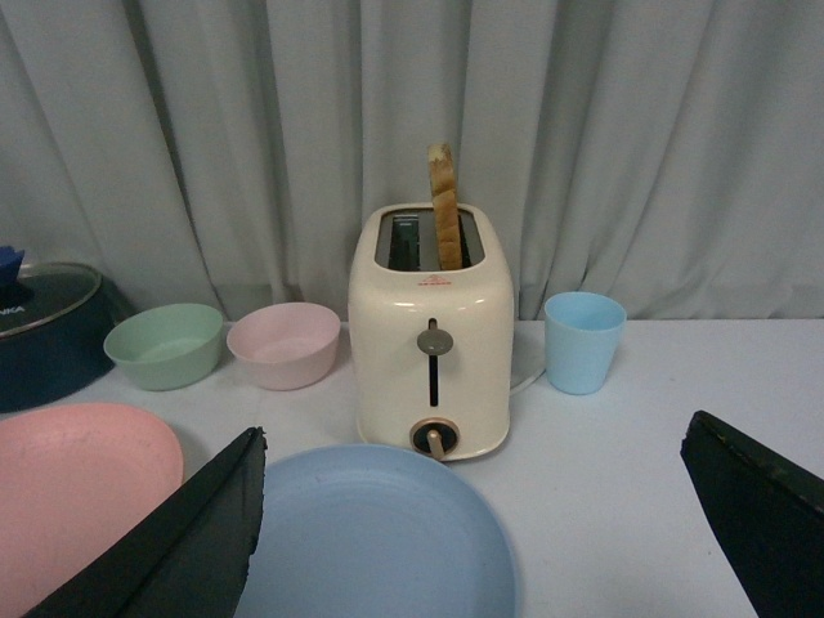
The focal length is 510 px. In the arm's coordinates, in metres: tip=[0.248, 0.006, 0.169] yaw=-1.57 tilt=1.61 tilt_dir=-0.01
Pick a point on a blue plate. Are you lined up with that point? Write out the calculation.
Blue plate: at (372, 541)
Where the gripper would land if it went straight down: below the picture
Offset right in the picture ≈ -0.043 m
Offset up in the picture ≈ 0.170 m
Picture right, in the arm's axes = (cos(yaw), sin(yaw)) = (cos(-1.57), sin(-1.57)) = (0.001, -1.000)
Picture up, in the arm's axes = (-sin(yaw), cos(yaw)) = (1.000, 0.001)
Move = offset right · picture right + offset up · picture up = -0.043 · (0.001, -1.000) + 0.170 · (1.000, 0.001) = (0.170, 0.043) m
New position = tip + move = (0.248, 0.006) + (0.170, 0.043) = (0.418, 0.049) m
Distance to move = √(0.170² + 0.043²) = 0.175 m
Lined up (within 0.02 m)? 0.175 ≥ 0.02, so no
